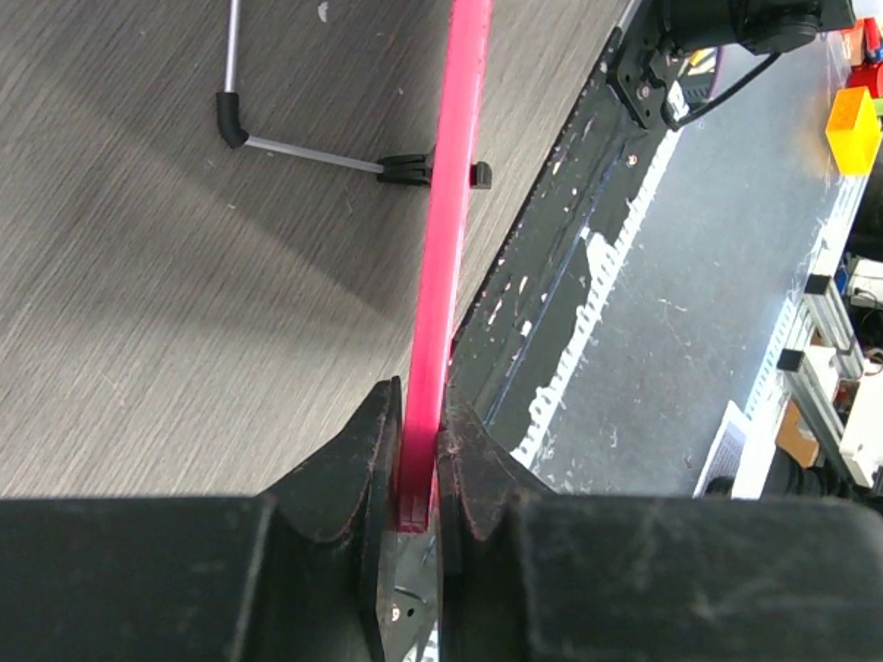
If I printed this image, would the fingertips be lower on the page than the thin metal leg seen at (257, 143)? Yes.
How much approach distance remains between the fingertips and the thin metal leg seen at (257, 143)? ~190 mm.
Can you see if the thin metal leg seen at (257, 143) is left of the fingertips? Yes.
